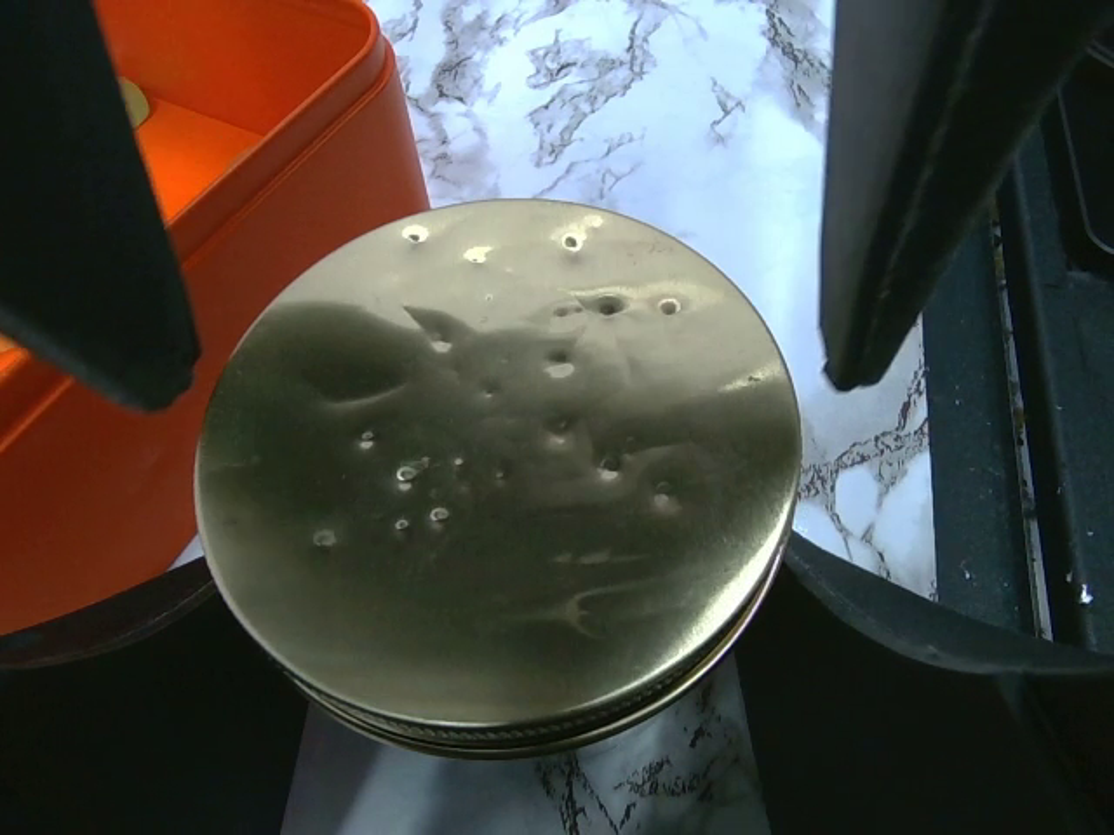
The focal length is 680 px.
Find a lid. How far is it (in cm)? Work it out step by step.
Pixel: (500, 447)
Opposite edges: (197, 474), (798, 474)
Span in the image = 798 - 197 = 601 px
Real span ≈ 7.7 cm
Depth = focal length · real span / span in the image = 680 · 7.7 / 601 = 8.7 cm
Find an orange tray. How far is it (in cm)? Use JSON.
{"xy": [275, 140], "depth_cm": 13.4}
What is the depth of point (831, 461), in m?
0.161
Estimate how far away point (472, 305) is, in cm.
9.9
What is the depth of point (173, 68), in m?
0.216
